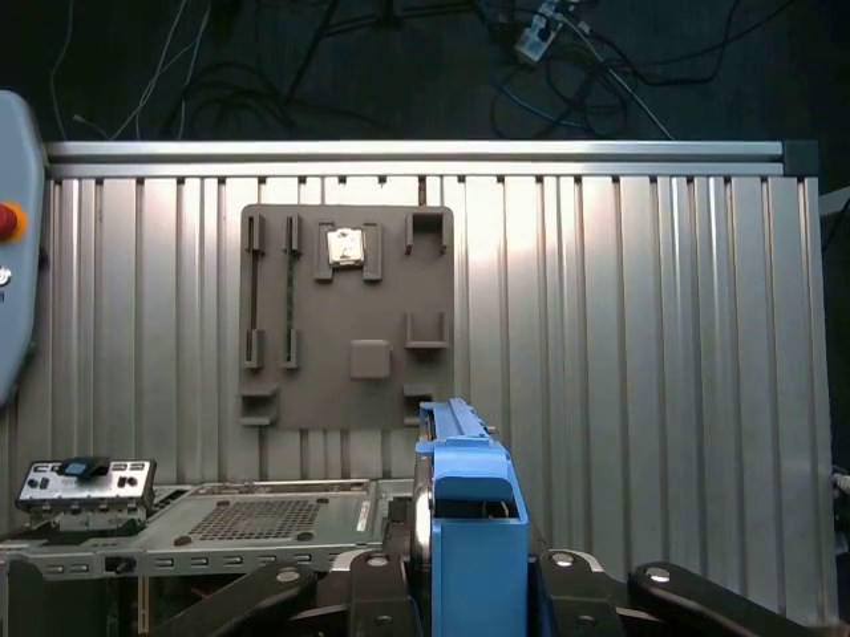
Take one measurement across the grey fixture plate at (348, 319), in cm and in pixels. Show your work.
Real span ≈ 21.8 cm
Edge pixels: (346, 206), (346, 430)
Span in pixels = 430 - 206 = 224 px
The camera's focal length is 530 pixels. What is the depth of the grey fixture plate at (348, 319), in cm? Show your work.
Distance = focal length · real span / span in pixels = 530 · 21.8 / 224 = 51.6 cm
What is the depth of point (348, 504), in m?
0.42
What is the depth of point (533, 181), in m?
0.54
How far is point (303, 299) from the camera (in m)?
0.51
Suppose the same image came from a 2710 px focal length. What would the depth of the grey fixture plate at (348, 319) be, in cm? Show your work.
Distance = focal length · real span / span in pixels = 2710 · 21.8 / 224 = 263.7 cm
